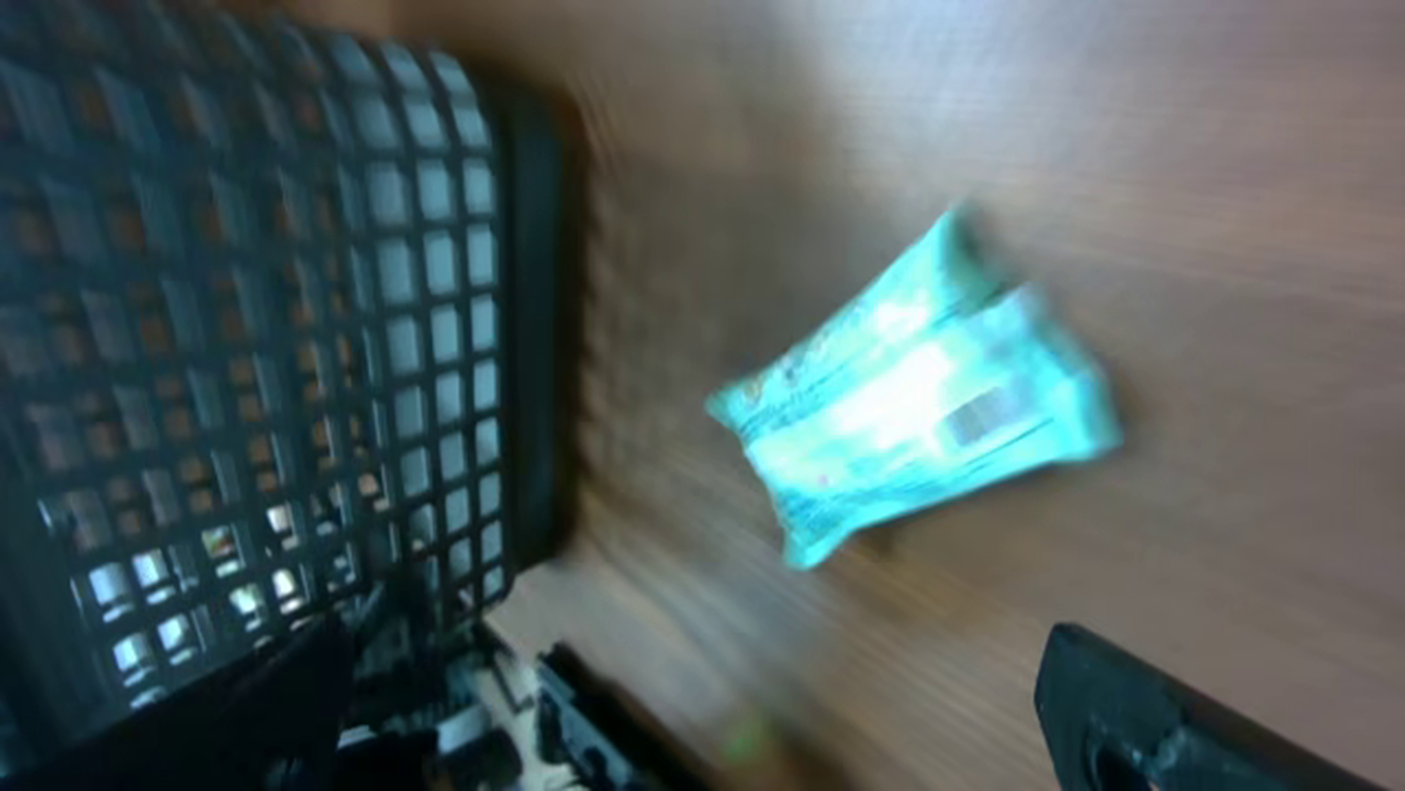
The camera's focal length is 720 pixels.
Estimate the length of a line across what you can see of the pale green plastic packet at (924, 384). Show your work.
Real size ~ 11.3 cm
Edge pixels: (758, 472), (1050, 319)
Size in the image = sqrt((1050 - 758)**2 + (472 - 319)**2) = 330 px
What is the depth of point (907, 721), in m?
0.297
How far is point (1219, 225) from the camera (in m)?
0.181
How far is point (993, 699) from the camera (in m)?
0.264
